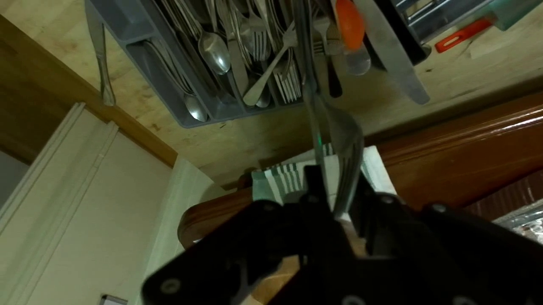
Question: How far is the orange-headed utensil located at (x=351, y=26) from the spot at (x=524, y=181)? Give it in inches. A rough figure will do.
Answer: About 15 inches

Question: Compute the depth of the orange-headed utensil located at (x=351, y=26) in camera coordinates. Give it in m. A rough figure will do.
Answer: About 0.29 meters

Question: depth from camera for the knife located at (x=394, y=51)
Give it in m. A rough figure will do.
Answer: About 0.27 meters

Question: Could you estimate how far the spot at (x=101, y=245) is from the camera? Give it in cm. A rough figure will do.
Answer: About 168 centimeters

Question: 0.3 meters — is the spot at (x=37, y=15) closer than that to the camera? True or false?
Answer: False

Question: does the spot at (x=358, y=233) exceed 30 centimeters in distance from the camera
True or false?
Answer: False

